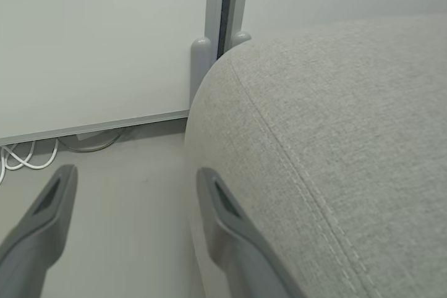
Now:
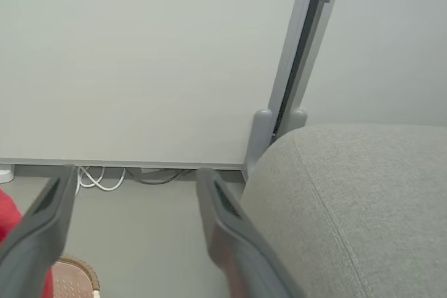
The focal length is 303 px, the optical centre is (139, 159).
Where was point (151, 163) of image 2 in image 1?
[88, 127]
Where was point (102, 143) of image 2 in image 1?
[17, 113]
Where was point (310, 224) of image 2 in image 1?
[260, 170]
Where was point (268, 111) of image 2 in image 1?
[205, 40]
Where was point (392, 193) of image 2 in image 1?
[372, 103]
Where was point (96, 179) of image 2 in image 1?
[23, 158]
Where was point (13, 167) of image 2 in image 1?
out of view
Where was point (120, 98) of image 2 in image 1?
[21, 52]
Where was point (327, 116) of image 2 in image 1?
[275, 36]
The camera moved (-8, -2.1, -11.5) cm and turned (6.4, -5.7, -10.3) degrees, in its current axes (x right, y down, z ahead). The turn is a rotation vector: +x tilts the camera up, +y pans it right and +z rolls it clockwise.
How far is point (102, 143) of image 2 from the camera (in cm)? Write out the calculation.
Same point in image 1: (17, 113)
Lens distortion: small
Without the rotation = (17, 113) rotated by (-6.4, 5.7, 10.3) degrees = (59, 131)
Shift in x = 59 - 102 = -43 px
Pixels from centre = 59 - 139 = -80 px
Depth = (focal length · move right - pixels from centre · move ahead) / shift = (303 · (-8) - (-80) · (-11.5)) / (-43) = (-2424 - 920) / (-43) = -3344 / (-43) = 77.8 cm
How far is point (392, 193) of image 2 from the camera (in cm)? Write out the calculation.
Same point in image 1: (372, 103)
Lens distortion: too large to triangulate
Depth by eye ≈ 29.3 cm
